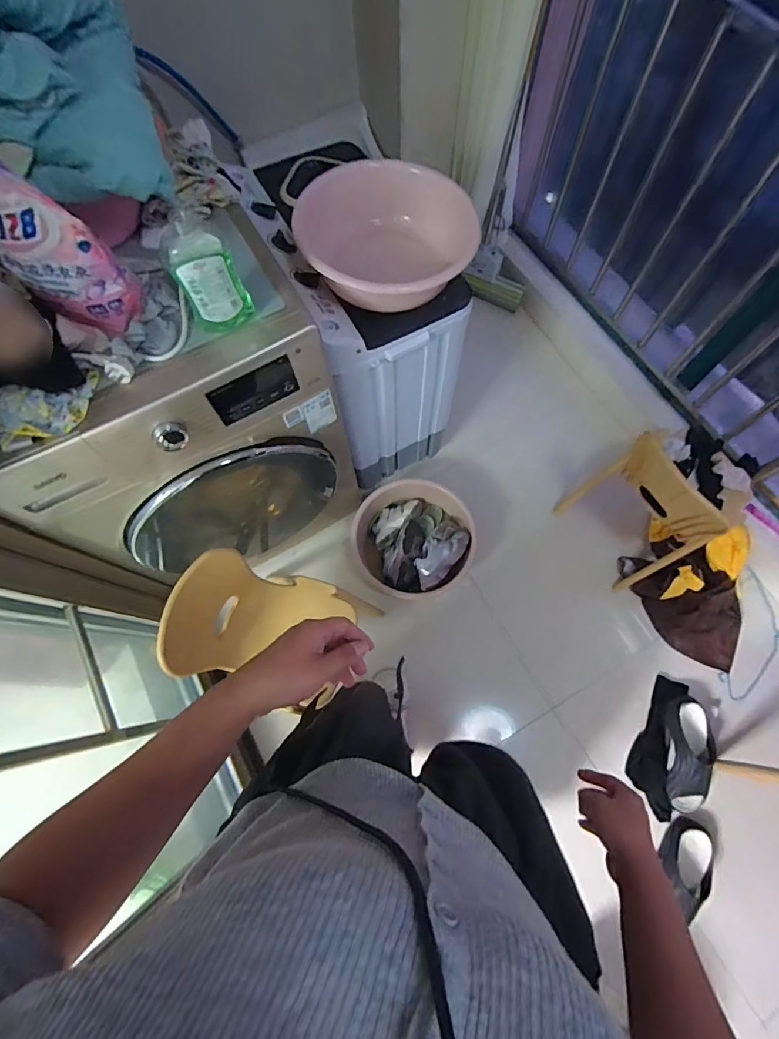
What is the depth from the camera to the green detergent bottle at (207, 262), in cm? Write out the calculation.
Opposite edges: (172, 212), (237, 326)
Physical size across the view ≈ 19.1 cm
Size in the image = √((237 - 172)² + (326 - 212)²) = 131 px
Focal length ≈ 450 px
Depth = focal length × physical size / size in the image = 450 × 19.1 / 131 = 65.6 cm
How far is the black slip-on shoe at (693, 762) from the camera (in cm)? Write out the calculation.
Opposite edges: (690, 698), (690, 811)
Physical size across the view ≈ 30.9 cm
Size in the image = 811 - 698 = 113 px
Depth = focal length × physical size / size in the image = 450 × 30.9 / 113 = 123.1 cm
